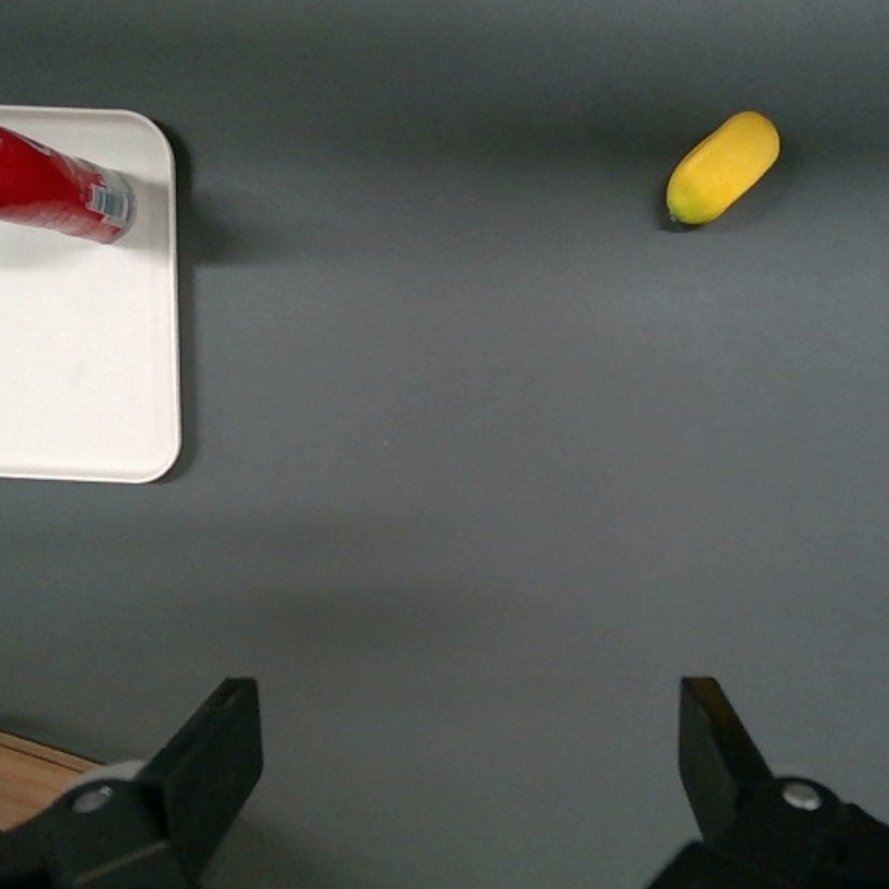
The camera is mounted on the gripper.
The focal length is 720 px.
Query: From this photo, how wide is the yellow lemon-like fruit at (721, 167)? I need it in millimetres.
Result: 44 millimetres, roughly.
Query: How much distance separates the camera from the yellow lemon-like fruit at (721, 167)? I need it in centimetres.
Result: 46.1 centimetres, roughly.
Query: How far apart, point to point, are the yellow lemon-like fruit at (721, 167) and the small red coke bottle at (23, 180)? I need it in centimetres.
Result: They're about 41.4 centimetres apart.
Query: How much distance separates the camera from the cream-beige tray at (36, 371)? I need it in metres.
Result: The camera is 0.528 metres from the cream-beige tray at (36, 371).
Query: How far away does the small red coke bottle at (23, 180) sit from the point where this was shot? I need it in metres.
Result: I'd say 0.390 metres.
